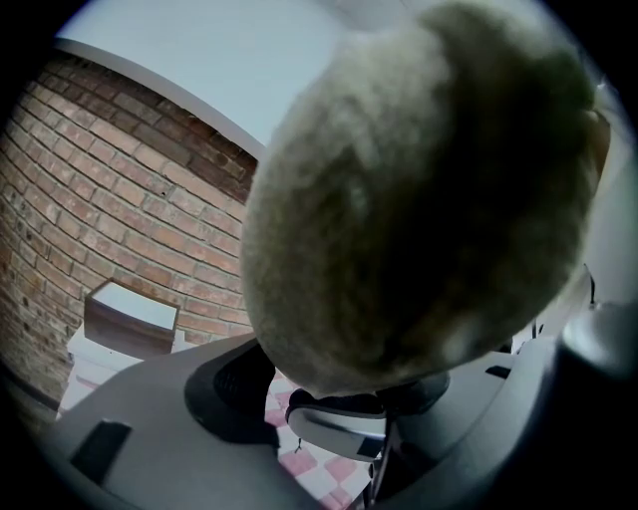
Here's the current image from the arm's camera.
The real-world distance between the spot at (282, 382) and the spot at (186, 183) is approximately 74.4 centimeters.
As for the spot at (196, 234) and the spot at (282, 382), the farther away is the spot at (282, 382).
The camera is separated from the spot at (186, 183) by 34.2 centimeters.
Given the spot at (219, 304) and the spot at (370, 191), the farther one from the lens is the spot at (219, 304).
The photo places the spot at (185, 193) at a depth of 34.7 centimeters.
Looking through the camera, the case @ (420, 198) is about 4.2 centimeters away.
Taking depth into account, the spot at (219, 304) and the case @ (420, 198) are 59.6 centimeters apart.
